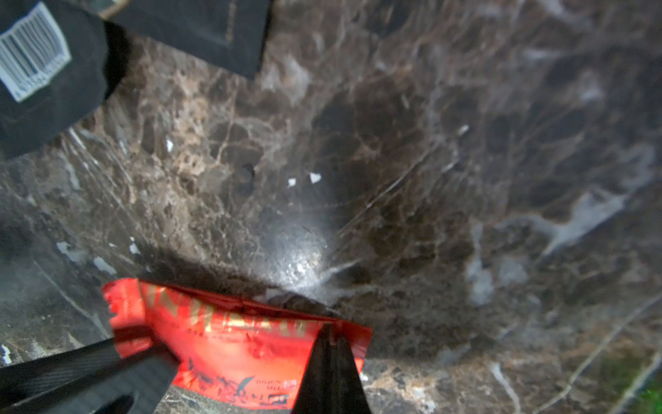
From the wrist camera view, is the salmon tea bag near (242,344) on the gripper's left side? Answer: Yes.
